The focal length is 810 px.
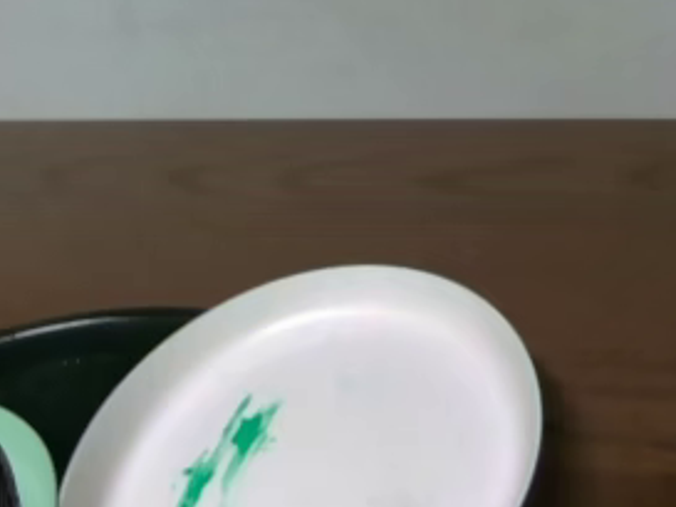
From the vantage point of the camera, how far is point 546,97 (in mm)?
569

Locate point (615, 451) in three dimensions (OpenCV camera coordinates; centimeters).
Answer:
(11.1, 7.9, 31.5)

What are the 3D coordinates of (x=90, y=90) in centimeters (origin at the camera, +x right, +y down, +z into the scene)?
(-20.9, -14.0, 69.7)

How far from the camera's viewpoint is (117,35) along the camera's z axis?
658 mm

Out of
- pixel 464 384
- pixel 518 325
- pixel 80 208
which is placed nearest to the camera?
pixel 464 384

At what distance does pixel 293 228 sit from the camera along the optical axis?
0.502m

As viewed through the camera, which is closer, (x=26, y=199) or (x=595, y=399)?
(x=595, y=399)

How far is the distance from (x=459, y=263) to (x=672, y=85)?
22.5 cm

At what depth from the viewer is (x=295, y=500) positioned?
0.300 meters

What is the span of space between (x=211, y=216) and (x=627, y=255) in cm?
26.4

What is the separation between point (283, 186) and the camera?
553 mm

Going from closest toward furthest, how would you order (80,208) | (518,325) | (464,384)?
(464,384) → (518,325) → (80,208)

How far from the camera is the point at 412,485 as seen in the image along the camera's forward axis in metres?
0.287

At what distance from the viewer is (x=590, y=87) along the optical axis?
0.555 m

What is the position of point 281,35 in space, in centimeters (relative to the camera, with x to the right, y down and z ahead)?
(-4.2, -16.7, 61.2)

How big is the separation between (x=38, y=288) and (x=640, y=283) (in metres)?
0.344

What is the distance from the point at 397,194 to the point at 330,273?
0.553 feet

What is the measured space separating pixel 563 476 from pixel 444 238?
186 mm

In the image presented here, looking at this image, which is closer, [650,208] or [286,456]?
[286,456]

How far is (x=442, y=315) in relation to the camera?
331 millimetres

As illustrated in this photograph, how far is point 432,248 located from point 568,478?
0.588ft

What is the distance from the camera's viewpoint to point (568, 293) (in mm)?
404

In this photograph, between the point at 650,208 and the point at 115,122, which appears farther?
the point at 115,122
